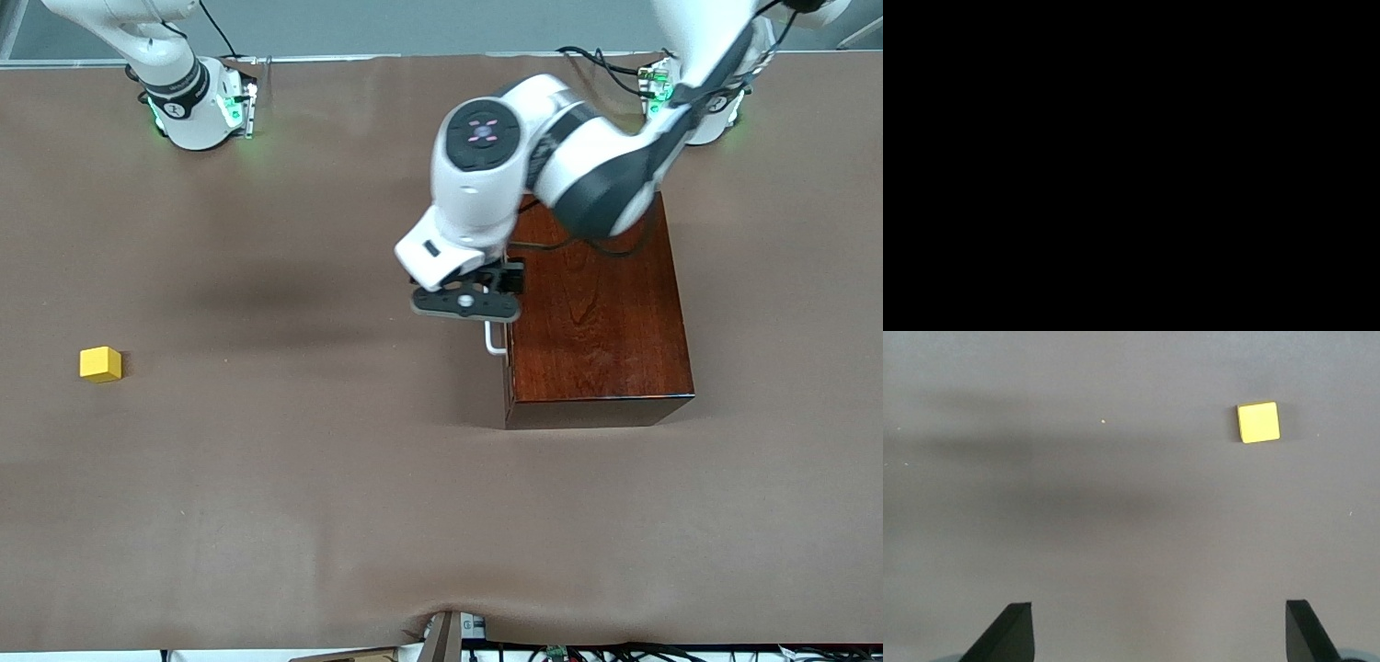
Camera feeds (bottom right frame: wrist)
Query: Going 70 centimetres along the direction the fingers point: short of the block at (1258, 422) still? True or false?
Result: False
Query: Which horizontal and vertical shift centers the end effector on the block at (1258, 422)? Answer in a sentence.
Result: Translate 10.7 centimetres right and 5.2 centimetres up.
